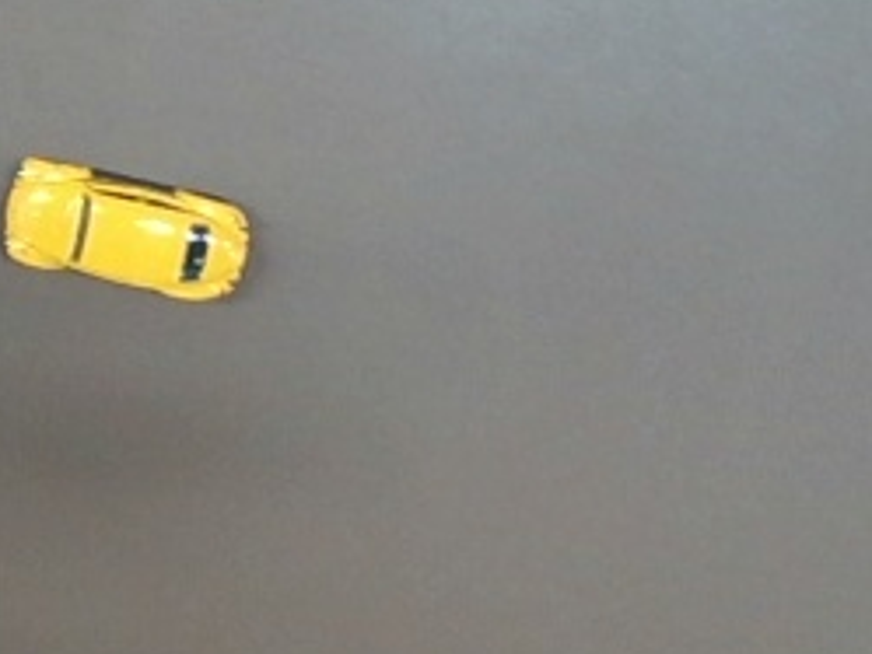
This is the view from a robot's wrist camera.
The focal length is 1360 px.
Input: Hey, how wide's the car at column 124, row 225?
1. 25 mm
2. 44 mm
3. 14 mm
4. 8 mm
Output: 2
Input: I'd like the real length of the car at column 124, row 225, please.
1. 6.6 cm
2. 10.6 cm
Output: 2
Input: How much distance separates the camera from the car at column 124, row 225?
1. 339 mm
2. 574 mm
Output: 2
